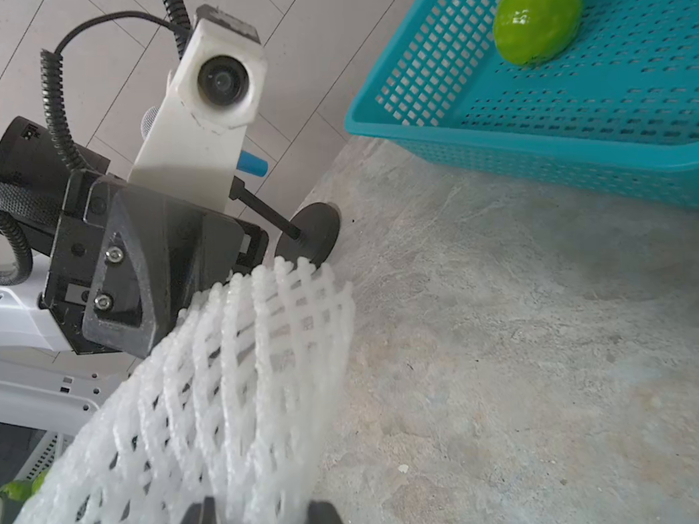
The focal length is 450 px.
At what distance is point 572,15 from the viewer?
1.513ft

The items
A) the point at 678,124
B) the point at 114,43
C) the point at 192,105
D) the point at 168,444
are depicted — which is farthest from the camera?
the point at 114,43

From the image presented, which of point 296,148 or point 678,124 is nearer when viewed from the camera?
point 678,124

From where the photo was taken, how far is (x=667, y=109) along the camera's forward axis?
0.400 m

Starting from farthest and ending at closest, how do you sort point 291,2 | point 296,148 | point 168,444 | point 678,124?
1. point 296,148
2. point 291,2
3. point 678,124
4. point 168,444

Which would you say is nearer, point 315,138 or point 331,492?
point 331,492

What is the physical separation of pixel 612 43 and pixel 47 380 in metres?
0.610

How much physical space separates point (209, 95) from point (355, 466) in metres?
0.356

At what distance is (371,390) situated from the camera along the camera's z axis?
455 mm

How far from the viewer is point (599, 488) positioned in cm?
31.0

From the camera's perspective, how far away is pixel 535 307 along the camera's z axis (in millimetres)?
392

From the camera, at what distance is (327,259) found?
0.602 metres

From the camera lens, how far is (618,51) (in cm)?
45.6

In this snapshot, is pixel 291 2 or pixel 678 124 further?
pixel 291 2

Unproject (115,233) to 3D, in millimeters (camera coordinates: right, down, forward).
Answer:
(-92, -10, 161)

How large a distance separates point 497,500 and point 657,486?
9.1 cm

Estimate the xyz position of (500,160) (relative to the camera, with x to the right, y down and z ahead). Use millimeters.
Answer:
(121, -79, 415)

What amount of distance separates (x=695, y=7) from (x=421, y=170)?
0.250 m

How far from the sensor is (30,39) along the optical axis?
0.531m

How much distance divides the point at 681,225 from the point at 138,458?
0.373m

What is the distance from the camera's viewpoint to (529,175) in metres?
0.434

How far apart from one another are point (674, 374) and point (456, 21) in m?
0.390

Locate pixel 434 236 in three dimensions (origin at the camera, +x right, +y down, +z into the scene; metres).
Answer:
(0.081, -0.024, 0.498)
